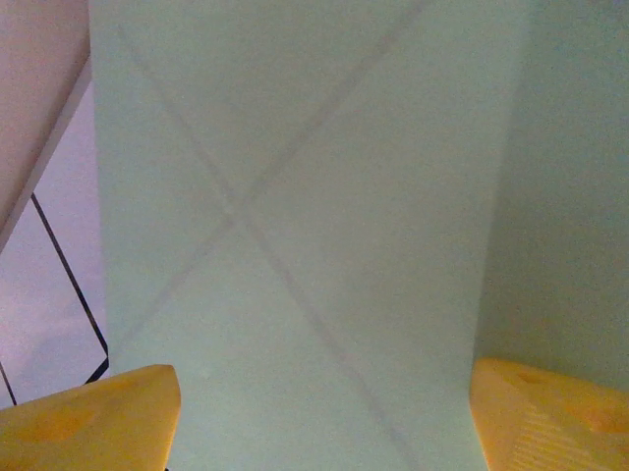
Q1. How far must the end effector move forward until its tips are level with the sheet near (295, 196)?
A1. Approximately 1.6 in.

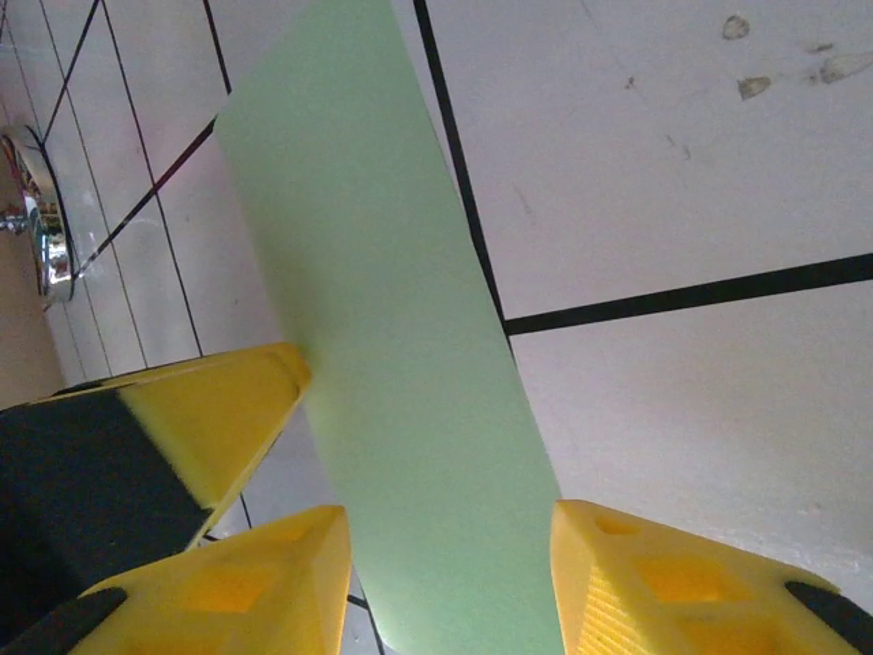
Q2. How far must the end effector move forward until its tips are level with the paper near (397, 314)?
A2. Approximately 3.0 in.

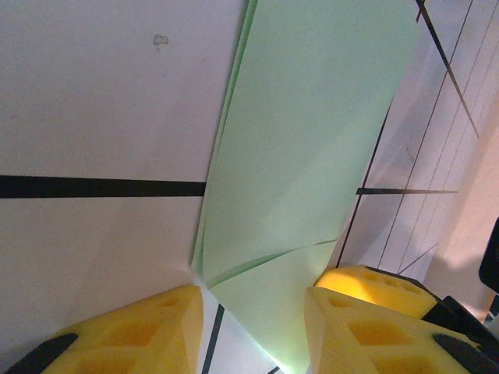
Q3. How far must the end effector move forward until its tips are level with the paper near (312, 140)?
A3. Approximately 1.8 in.

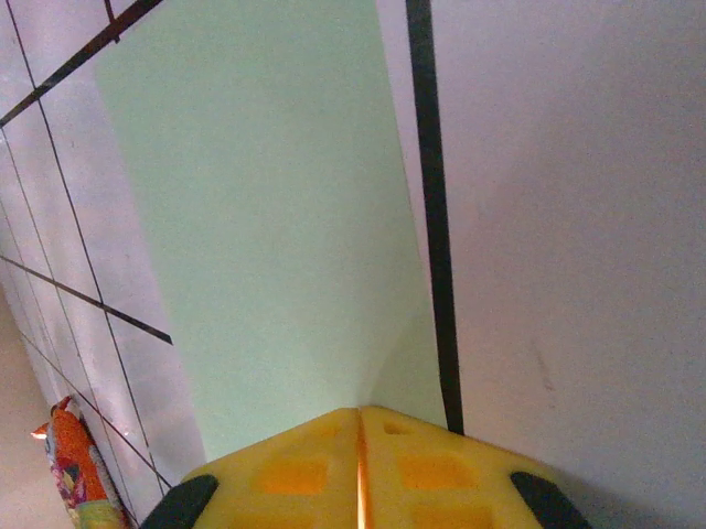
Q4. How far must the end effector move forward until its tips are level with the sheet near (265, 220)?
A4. Approximately 0.9 in.

